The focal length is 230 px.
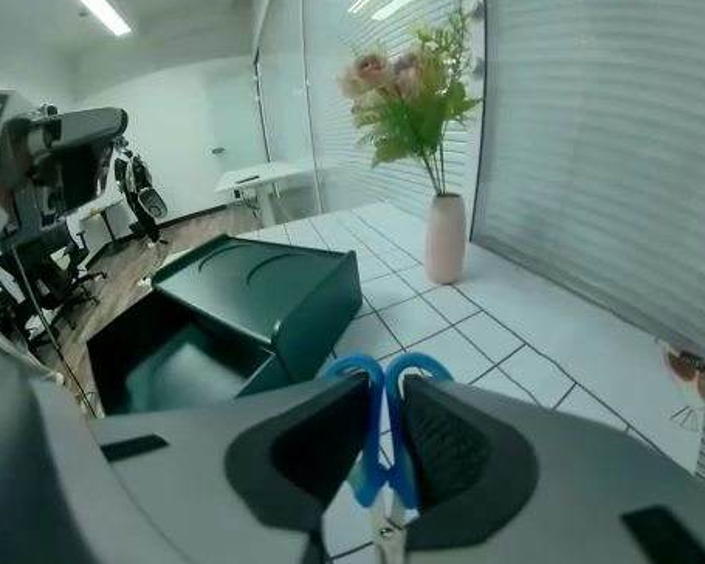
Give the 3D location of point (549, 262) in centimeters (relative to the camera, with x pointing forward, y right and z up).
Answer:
(31.2, 33.3, 2.7)

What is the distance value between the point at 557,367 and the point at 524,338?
0.050 m

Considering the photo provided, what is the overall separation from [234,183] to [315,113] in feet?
2.512

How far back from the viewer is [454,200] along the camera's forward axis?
256 millimetres

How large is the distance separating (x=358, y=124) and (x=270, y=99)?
2.833m

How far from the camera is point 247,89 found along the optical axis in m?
3.047

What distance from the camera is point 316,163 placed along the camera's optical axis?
49.70 inches

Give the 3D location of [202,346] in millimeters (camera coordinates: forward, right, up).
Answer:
(273, -189, -82)

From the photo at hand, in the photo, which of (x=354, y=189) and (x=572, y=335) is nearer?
(x=572, y=335)

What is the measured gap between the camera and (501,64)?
23.7 cm

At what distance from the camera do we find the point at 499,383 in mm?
189

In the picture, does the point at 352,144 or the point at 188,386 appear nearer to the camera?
the point at 188,386

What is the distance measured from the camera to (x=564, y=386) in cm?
16.4

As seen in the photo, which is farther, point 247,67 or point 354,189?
point 247,67

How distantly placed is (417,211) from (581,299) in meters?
0.436

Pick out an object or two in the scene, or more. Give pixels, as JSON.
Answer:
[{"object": "blinds", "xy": [637, 140]}, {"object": "scissors", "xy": [381, 473]}]

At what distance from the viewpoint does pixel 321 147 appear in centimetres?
111.8

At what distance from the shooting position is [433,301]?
300 millimetres
